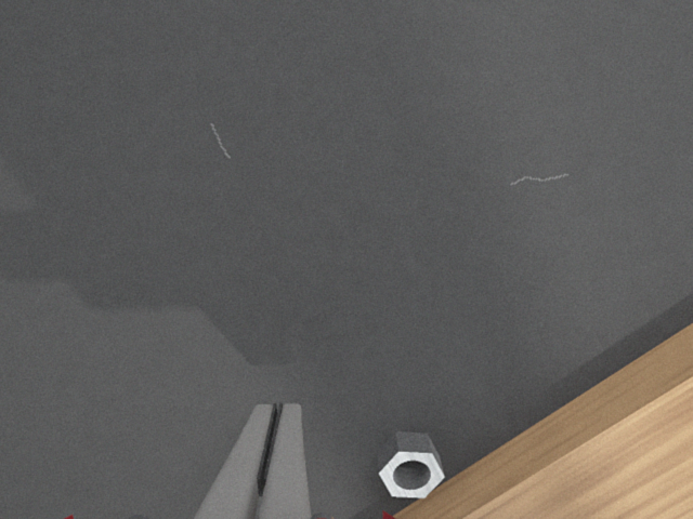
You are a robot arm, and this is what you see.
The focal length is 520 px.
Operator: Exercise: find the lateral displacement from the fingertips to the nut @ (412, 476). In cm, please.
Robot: 4 centimetres right
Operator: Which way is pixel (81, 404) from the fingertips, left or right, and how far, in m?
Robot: 0.07 metres left
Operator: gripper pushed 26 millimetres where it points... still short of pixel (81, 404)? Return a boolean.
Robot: false
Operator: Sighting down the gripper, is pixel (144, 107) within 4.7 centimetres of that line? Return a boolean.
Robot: false
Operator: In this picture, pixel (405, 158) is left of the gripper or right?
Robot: right
